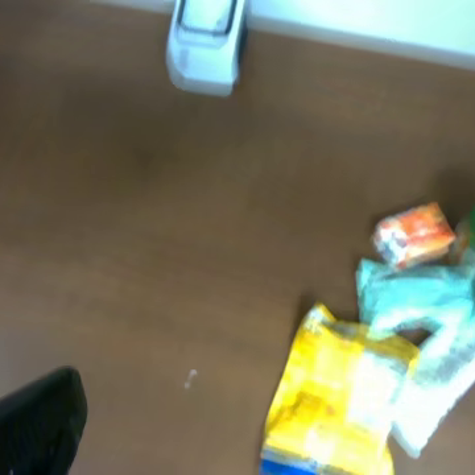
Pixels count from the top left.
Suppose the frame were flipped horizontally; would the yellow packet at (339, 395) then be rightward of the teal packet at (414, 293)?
Yes
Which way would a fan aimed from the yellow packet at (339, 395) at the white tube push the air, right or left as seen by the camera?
Right
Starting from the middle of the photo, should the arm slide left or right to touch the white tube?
Right
